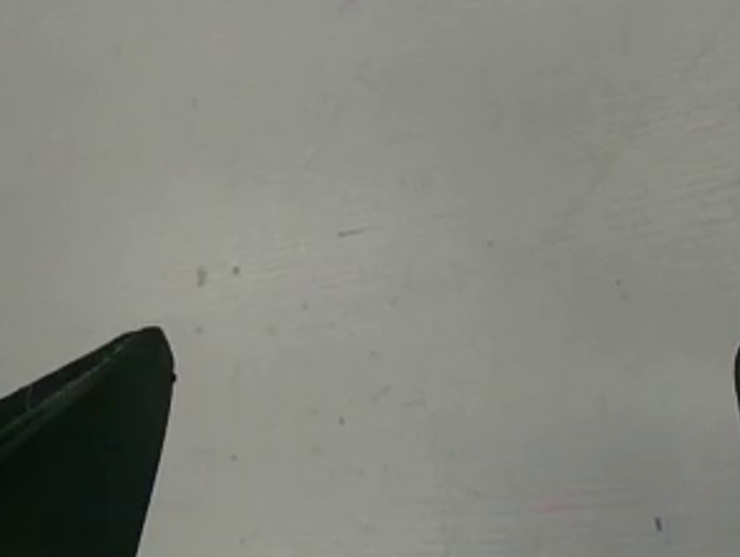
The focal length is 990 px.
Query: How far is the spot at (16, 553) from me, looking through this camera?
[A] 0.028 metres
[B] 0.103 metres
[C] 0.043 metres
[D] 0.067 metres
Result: B
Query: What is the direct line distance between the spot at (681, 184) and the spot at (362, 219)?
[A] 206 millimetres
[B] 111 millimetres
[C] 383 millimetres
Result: B
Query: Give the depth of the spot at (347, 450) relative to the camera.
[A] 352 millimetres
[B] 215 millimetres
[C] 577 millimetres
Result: A
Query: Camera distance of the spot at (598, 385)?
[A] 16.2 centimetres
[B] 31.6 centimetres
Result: B
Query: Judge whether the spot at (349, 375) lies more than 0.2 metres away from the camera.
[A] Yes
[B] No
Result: A
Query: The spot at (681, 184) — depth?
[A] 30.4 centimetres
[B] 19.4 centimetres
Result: A
